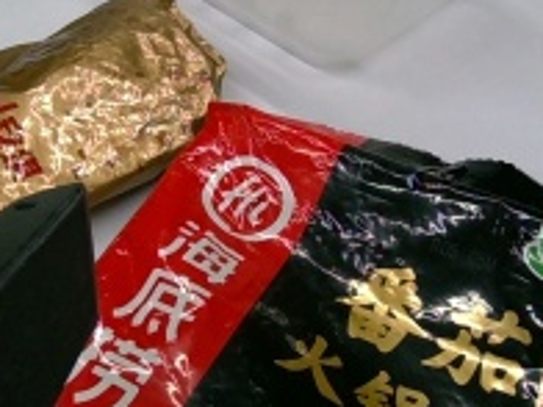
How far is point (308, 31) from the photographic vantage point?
0.246 meters

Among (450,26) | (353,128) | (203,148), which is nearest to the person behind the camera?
(203,148)

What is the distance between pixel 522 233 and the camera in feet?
0.531

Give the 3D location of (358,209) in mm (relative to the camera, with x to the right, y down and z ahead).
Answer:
(25, 1, 172)

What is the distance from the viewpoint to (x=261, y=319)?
0.147m

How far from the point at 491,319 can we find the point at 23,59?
17.5cm

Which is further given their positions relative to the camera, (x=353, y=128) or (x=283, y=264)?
(x=353, y=128)

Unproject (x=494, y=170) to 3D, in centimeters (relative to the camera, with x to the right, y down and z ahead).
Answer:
(6.9, -1.0, 18.5)

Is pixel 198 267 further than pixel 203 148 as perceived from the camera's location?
No

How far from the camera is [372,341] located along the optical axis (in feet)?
0.500

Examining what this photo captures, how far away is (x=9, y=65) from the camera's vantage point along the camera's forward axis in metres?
0.211

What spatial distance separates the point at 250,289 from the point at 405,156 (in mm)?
67

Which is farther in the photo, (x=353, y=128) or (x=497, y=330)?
(x=353, y=128)

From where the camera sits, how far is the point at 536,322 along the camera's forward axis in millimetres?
153

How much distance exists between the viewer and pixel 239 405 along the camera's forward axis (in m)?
0.129

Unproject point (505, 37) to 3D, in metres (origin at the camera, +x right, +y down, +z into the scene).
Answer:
(0.111, -0.079, 0.278)

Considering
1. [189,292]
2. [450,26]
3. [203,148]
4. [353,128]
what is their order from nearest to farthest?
[189,292] → [203,148] → [353,128] → [450,26]

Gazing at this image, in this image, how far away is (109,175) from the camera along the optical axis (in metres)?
0.195

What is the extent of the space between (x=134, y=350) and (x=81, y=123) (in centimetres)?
9.4

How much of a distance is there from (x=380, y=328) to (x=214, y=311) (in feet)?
0.142

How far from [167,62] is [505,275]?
134 millimetres

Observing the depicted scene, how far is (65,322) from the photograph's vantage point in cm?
8.3

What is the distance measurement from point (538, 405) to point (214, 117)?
120 mm
